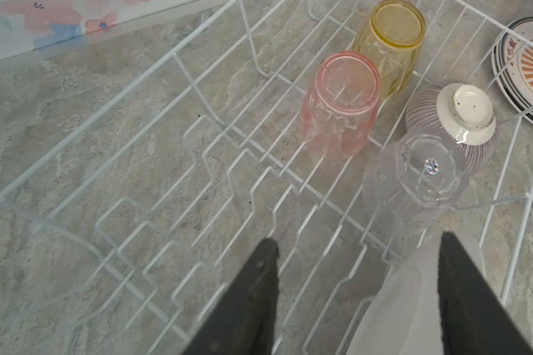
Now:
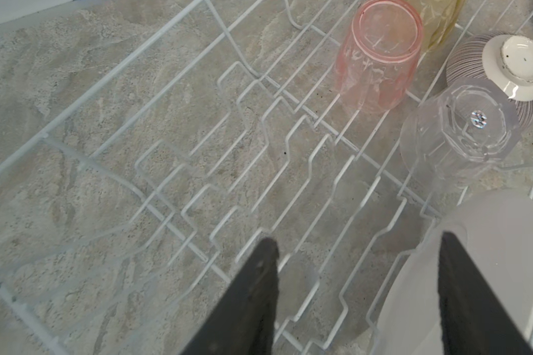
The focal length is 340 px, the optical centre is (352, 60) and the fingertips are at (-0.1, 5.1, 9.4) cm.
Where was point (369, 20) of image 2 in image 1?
[332, 72]
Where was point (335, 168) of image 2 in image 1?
[300, 216]
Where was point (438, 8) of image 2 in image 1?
[397, 58]
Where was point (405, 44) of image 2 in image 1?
[365, 95]
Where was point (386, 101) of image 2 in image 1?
[349, 148]
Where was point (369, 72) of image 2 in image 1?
[333, 121]
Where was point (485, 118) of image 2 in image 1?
[437, 165]
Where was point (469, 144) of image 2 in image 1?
[424, 190]
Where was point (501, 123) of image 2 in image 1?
[452, 169]
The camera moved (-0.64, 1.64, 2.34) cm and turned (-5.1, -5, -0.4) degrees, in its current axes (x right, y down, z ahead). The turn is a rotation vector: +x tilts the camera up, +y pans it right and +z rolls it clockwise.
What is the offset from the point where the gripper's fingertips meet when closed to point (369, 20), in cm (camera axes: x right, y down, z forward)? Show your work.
In image 1: (332, 72)
Lens distortion: small, but non-square pixels can throw off triangulation
Depth ≈ 29.5 cm
Right of the camera ≈ 1.5 cm
Down from the camera ≈ -3.2 cm
From the fingertips = (right, down, depth) - fingertips = (1.5, -3.2, 29.5) - (-0.1, 5.1, 9.4) = (1.6, -8.3, 20.1) cm
If I closed now, would that point be between the fingertips? no
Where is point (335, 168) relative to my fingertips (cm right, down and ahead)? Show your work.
In image 1: (300, 216)
Lens distortion: small, but non-square pixels can throw off triangulation
Depth ≈ 34.8 cm
Right of the camera ≈ -1.7 cm
Down from the camera ≈ 10.3 cm
From the fingertips = (right, down, depth) - fingertips = (-1.7, 10.3, 34.8) - (-0.1, 5.1, 9.4) = (-1.6, 5.2, 25.4) cm
If I closed now, would that point be between the fingertips? no
